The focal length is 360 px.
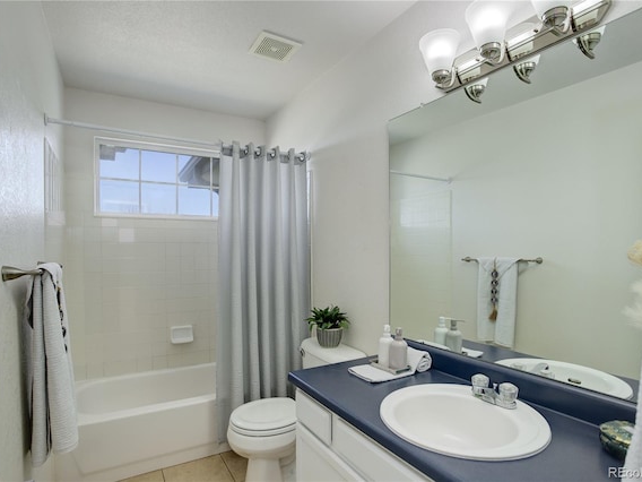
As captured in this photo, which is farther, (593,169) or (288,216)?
(288,216)

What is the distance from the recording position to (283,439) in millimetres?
1899

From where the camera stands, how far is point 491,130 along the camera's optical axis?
4.62ft

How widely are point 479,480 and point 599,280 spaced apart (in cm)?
71

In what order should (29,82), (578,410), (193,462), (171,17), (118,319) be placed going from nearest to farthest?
1. (578,410)
2. (29,82)
3. (171,17)
4. (193,462)
5. (118,319)

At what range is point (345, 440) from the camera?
3.87ft

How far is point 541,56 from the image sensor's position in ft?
4.00

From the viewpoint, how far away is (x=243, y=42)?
2081mm

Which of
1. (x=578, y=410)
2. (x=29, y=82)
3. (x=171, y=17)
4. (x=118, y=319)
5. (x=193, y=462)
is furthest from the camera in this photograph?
(x=118, y=319)

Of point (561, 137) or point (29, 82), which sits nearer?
point (561, 137)

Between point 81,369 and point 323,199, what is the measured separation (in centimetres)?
223

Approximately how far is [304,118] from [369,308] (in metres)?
1.54

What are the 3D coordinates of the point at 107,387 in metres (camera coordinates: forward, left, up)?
(2.69, 1.61, -1.10)

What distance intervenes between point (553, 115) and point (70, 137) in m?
3.10

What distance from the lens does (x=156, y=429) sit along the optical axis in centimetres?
221

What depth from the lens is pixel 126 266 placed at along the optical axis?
285 cm

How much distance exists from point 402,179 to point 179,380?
2443 millimetres

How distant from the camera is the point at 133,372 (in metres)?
2.85

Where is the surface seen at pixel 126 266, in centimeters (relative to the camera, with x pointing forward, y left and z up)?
(285, 156, -20)

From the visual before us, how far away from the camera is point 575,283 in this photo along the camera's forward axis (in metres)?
1.16

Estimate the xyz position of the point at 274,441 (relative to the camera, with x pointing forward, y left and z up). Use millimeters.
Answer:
(1875, 247, -1055)

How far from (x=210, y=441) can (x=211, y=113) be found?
8.60ft

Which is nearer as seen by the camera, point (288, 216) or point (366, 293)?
point (366, 293)
